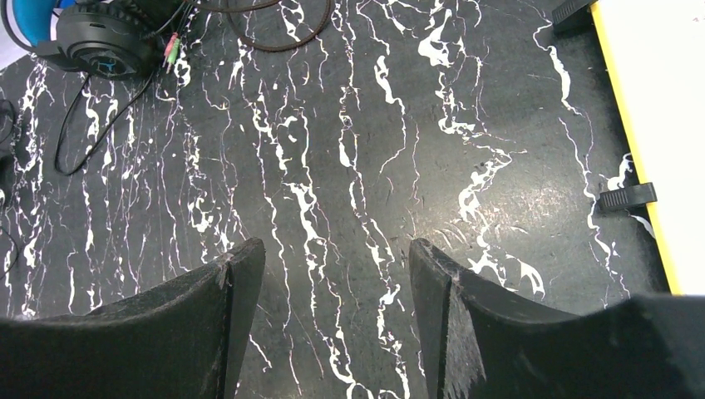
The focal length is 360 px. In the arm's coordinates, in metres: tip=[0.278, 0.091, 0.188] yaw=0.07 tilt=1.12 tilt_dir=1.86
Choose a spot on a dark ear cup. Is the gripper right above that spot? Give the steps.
Dark ear cup: pixel (101, 32)
Where the gripper would land: (423, 261)
Gap right in the image ≈ -0.332 m
Gap up in the image ≈ 0.256 m
Image right, in the arm's axes = (cos(yaw), sin(yaw)) = (cos(0.07), sin(0.07)) = (0.998, 0.070)
Image up, in the arm's axes = (-sin(yaw), cos(yaw)) = (-0.070, 0.998)
Move = gap right · image right + gap up · image up = -0.332 · (0.998, 0.070) + 0.256 · (-0.070, 0.998) = (-0.349, 0.232) m
Goal = tip + move = (0.278, 0.091) + (-0.349, 0.232) = (-0.071, 0.323) m
Distance to move = √((-0.349)² + 0.232²) = 0.419 m
Lined up (within 0.02 m)? 0.419 ≥ 0.02, so no
